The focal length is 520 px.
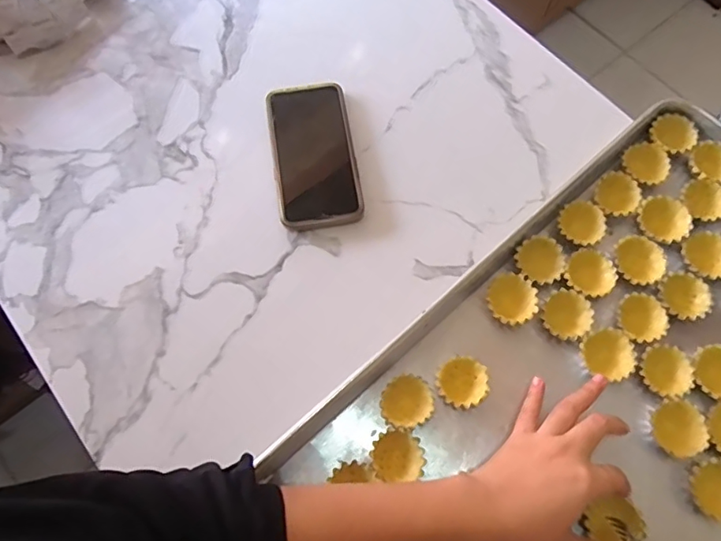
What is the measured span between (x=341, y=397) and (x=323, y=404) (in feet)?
0.057

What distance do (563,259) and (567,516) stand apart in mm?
218

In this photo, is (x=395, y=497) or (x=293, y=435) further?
(x=293, y=435)

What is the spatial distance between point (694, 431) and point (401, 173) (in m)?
0.335

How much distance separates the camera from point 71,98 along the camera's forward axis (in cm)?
56.5

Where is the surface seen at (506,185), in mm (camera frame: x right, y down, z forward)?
(144, -83, 513)

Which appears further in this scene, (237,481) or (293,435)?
(293,435)

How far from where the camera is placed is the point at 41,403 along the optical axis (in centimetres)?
122.5

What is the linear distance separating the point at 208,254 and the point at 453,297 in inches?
9.13

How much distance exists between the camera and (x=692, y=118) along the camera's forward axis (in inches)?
20.20

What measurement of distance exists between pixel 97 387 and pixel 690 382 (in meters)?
0.501

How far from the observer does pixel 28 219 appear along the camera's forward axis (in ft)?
1.695

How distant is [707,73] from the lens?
1.641 m

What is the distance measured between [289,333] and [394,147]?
0.714 ft

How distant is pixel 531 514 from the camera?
34.1cm

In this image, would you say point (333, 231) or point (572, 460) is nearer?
point (572, 460)

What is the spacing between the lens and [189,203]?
0.517 m

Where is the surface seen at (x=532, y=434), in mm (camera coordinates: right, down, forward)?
(128, 123, 391)

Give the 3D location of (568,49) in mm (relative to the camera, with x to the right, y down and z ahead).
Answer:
(582, -620, 1462)

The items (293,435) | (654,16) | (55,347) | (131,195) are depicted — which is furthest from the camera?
(654,16)

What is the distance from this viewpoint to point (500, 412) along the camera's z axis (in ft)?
1.473

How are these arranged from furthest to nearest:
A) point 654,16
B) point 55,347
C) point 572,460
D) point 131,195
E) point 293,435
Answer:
point 654,16
point 131,195
point 55,347
point 293,435
point 572,460

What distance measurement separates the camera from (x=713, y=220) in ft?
1.582
